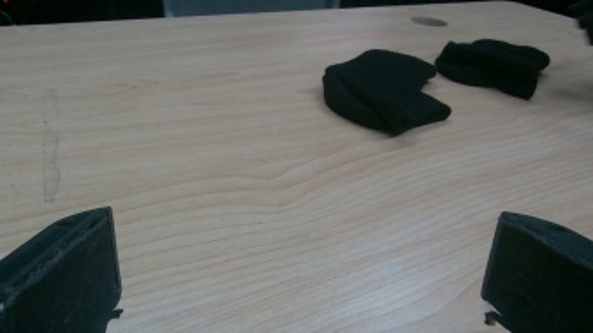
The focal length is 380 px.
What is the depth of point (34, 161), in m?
0.232
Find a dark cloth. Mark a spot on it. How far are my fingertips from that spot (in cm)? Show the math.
Where the fingertips would meet: at (298, 237), depth ≈ 11.4 cm
Dark cloth: at (500, 66), depth ≈ 34.0 cm
Forward = object depth − fingertip depth = 34.0 − 11.4 = 22.6 cm
Right of the fingertips ≈ 20.1 cm
Down from the fingertips ≈ -13.8 cm
Total distance = √(forward² + right² + down²) = √(22.6² + 20.1² + (-13.8)²) = 33.2 cm
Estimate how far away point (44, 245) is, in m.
0.069
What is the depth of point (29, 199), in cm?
20.3
